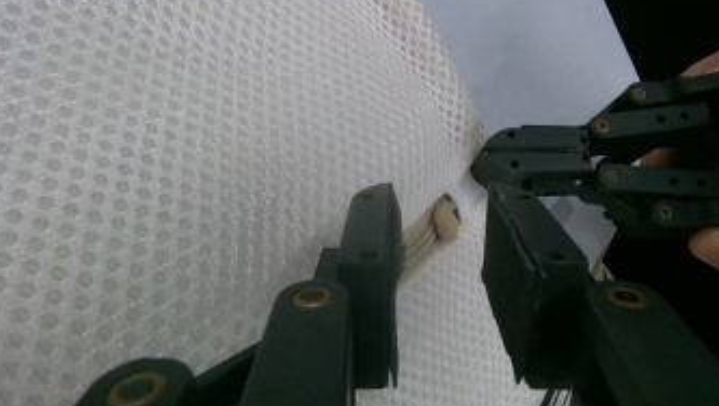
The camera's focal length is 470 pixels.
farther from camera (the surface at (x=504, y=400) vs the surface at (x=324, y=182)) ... the surface at (x=504, y=400)
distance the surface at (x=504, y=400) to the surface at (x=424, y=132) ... 9.6 cm
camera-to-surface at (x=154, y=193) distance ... 10.9 cm
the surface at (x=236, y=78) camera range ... 12.7 cm
